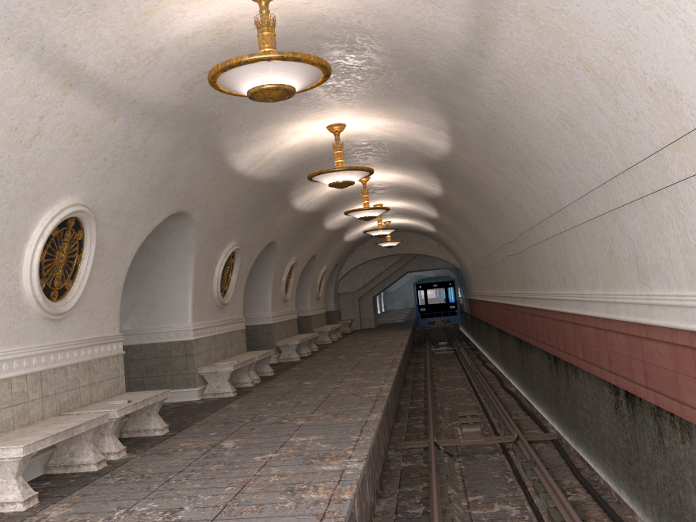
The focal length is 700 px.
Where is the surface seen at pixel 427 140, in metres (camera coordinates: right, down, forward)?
(1.22, -1.84, 10.79)

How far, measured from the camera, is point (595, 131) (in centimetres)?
559

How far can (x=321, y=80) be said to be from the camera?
19.2 feet

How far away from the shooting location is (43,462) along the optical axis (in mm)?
6692

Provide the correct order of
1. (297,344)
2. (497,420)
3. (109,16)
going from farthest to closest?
(297,344) > (497,420) > (109,16)

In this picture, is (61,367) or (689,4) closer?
(689,4)

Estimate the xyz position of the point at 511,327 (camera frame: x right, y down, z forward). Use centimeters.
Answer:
(359, 147, 1562)

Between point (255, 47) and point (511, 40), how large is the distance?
265cm

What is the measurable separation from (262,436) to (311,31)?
4.26 m

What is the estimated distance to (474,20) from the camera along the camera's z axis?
5.60 meters

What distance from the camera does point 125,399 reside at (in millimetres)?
7809

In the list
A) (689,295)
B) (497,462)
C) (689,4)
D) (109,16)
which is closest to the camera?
(689,4)

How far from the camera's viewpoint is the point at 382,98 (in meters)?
9.03

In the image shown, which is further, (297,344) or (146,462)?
(297,344)

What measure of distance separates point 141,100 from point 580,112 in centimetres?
408

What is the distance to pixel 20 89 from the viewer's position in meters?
5.34

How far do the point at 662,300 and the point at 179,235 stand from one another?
291 inches

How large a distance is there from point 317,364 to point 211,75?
10910 mm

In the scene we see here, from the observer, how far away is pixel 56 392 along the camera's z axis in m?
7.04

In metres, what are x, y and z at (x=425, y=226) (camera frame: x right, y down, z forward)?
(2.74, -1.23, 24.91)

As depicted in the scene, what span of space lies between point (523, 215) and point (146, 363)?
6.40 meters

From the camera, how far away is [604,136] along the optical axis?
5.50m

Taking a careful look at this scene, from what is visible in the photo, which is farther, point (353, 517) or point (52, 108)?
point (52, 108)
